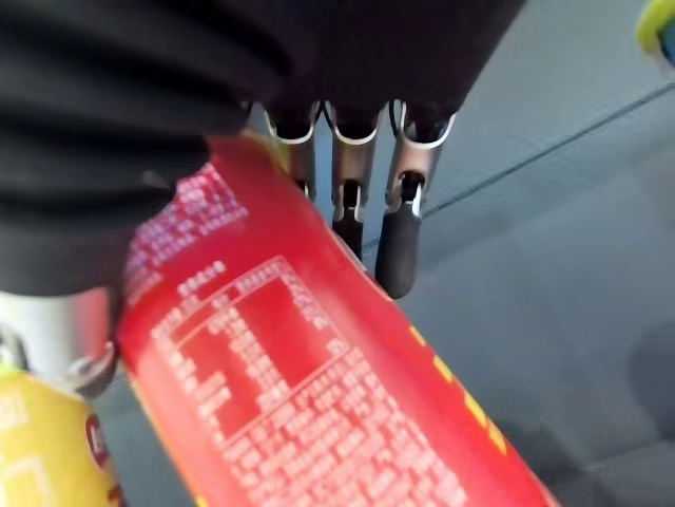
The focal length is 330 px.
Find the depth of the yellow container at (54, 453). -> 124 mm
